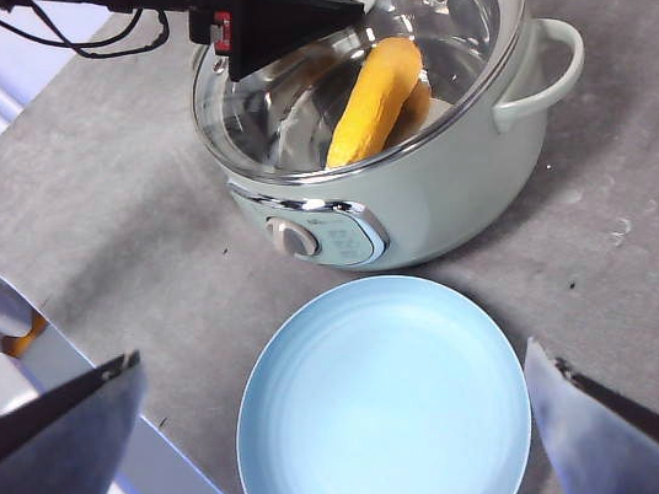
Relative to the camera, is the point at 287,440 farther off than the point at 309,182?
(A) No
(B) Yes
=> B
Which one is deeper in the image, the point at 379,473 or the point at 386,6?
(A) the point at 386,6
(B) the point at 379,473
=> A
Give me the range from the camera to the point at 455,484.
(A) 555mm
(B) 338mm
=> B
